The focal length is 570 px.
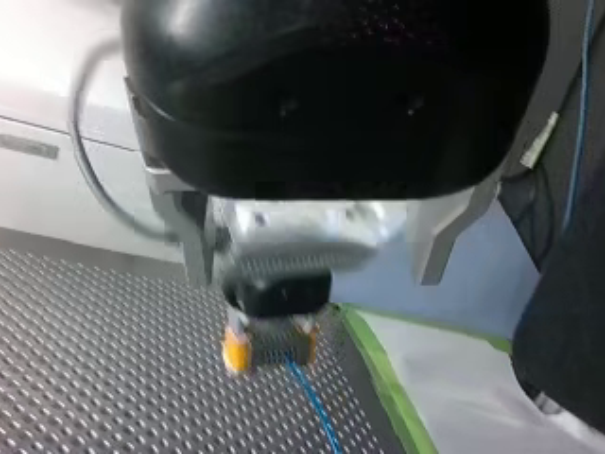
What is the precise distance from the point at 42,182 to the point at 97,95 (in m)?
0.21

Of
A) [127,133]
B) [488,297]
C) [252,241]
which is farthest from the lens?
[127,133]

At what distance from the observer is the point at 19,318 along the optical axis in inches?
22.48

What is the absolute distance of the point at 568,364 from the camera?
84.7cm

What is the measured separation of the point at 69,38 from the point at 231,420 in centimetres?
88.9

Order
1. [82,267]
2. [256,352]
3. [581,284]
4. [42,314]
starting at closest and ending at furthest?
1. [256,352]
2. [42,314]
3. [82,267]
4. [581,284]

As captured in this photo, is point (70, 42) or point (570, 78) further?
point (570, 78)

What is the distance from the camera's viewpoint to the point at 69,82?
3.672 feet

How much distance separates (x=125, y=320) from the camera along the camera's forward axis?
63.3 centimetres

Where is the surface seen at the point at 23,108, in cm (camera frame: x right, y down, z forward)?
(-54.1, -23.0, 109.8)

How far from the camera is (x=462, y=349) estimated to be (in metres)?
0.91

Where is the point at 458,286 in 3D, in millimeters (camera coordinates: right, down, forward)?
(281, 108, 1053)

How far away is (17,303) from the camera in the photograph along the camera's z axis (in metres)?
0.59

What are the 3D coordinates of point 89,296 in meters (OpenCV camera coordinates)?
(-0.247, 0.080, 0.654)

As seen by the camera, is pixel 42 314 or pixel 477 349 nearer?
pixel 42 314

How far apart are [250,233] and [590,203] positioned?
74.8 centimetres

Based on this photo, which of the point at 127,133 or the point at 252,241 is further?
the point at 127,133

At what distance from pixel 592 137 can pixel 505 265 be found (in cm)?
29.2

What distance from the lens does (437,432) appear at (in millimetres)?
652

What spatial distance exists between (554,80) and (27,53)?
41.70 inches

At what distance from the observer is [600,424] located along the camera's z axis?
81.6cm

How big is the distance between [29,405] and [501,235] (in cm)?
102.9

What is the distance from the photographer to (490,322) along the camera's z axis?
103.2 centimetres
